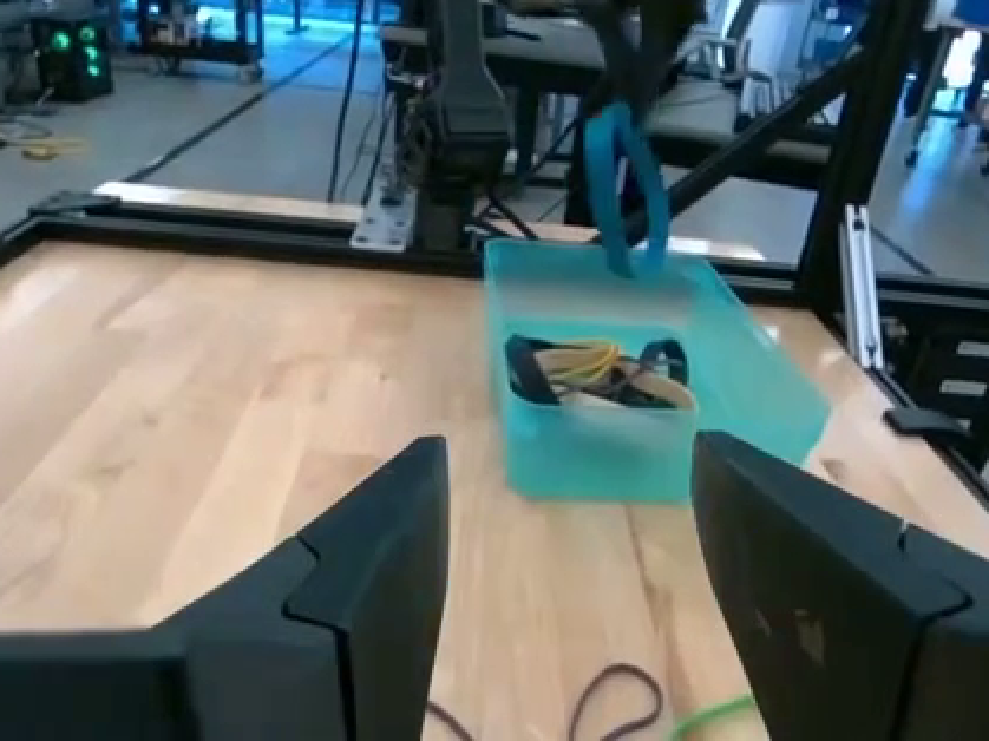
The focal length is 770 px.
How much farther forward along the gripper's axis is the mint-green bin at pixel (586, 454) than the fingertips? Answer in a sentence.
The fingertips would come level with the mint-green bin at pixel (586, 454) after a forward move of 10.7 inches.
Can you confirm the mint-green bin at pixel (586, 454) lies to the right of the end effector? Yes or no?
Yes
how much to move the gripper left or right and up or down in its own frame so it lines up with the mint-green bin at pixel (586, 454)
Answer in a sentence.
To line the gripper up with the mint-green bin at pixel (586, 454) in its own frame, it should move 1.5 inches right and 6.1 inches down.
